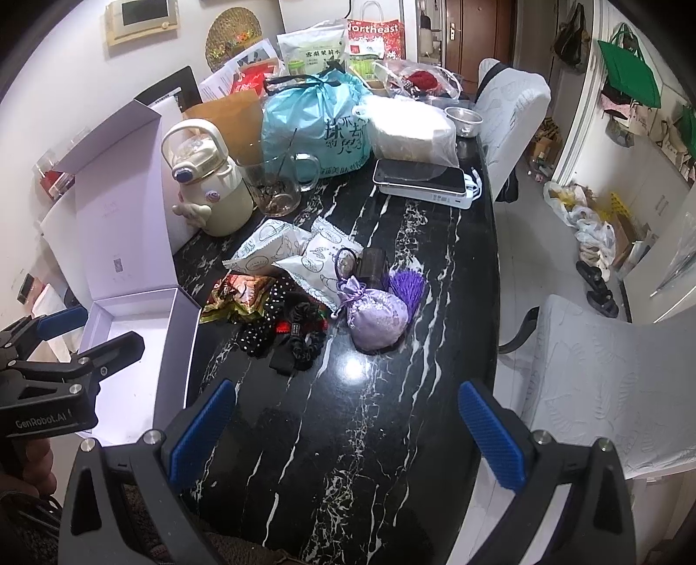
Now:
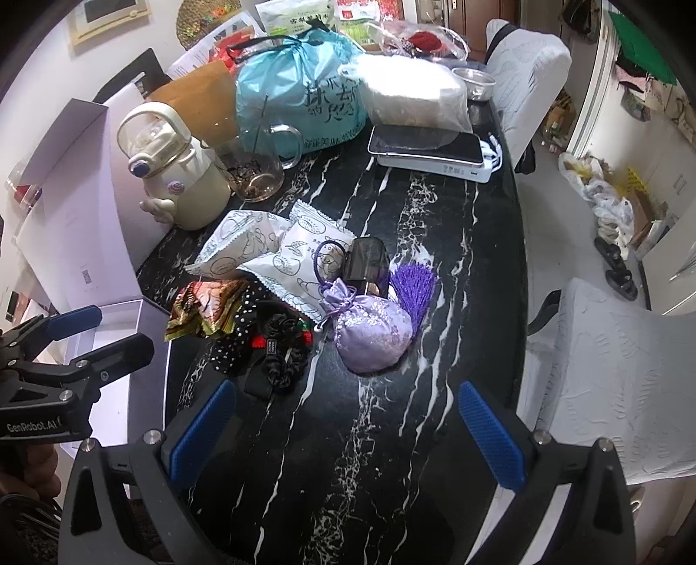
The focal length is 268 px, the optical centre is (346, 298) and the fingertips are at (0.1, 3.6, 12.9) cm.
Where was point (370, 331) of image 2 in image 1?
[377, 314]
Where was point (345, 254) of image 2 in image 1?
[356, 259]
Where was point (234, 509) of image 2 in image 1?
[250, 478]
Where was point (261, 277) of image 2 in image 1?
[290, 273]
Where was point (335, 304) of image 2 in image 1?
[350, 294]
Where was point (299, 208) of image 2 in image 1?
[319, 223]
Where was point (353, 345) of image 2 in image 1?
[363, 325]
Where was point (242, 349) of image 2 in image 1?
[269, 333]
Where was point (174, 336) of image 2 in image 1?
[209, 319]
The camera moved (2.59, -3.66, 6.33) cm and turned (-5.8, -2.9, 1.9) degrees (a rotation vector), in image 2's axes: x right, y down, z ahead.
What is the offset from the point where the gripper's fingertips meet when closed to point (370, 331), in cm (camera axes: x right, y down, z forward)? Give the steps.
Same point in image 1: (377, 314)
Lens distortion: small
Without the rotation = (377, 314) rotated by (5.8, 2.9, -1.9) degrees = (391, 286)
Disparity in y = 286 - 331 = -45 px
Pixels from centre = 286 - 298 = -12 px
Depth = (focal length * move down - pixels from centre * move ahead) / disparity = (268 * (-3.66) - (-12) * 6.33) / (-45) = (-980.88 - (-75.96)) / (-45) = -904.92 / (-45) = 20.1 cm
Right of the camera = (x - centre x) * depth / focal length = (370 - 346) * 20.1 / 268 = 1.8 cm
Down from the camera = (y - centre y) * depth / focal length = (331 - 298) * 20.1 / 268 = 2.5 cm
From the fingertips = (right, down, depth) - fingertips = (1.8, 2.5, 20.1) - (0.1, 3.6, 12.9) = (1.7, -1.1, 7.2) cm
Between the fingers? no
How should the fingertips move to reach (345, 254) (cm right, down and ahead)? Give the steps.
Same point in image 1: (356, 259)
Lens distortion: small
Without the rotation = (356, 259) rotated by (5.8, 2.9, -1.9) degrees = (368, 230)
Disparity in y = 230 - 254 = -24 px
Pixels from centre = 230 - 298 = -68 px
Depth = (focal length * move down - pixels from centre * move ahead) / disparity = (268 * (-3.66) - (-68) * 6.33) / (-24) = (-980.88 - (-430.44)) / (-24) = -550.44 / (-24) = 22.9 cm
Right of the camera = (x - centre x) * depth / focal length = (345 - 346) * 22.9 / 268 = -0.1 cm
Down from the camera = (y - centre y) * depth / focal length = (254 - 298) * 22.9 / 268 = -3.8 cm
From the fingertips = (right, down, depth) - fingertips = (-0.1, -3.8, 22.9) - (0.1, 3.6, 12.9) = (-0.2, -7.4, 10.0) cm
Between the fingers? no
